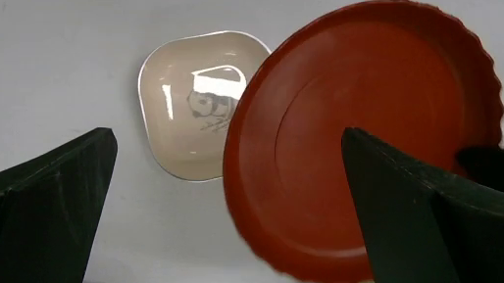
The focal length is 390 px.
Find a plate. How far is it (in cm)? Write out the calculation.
Pixel: (394, 69)
Opposite edges: (249, 243), (458, 20)
Size in pixels = sqrt((458 - 249)^2 + (243 - 20)^2) = 306 px
Physical size ≈ 16.7 cm
Depth = focal length * physical size / size in pixels = 390 * 16.7 / 306 = 21.3 cm
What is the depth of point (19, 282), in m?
0.086
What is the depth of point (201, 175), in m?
0.404
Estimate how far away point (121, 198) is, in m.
0.385
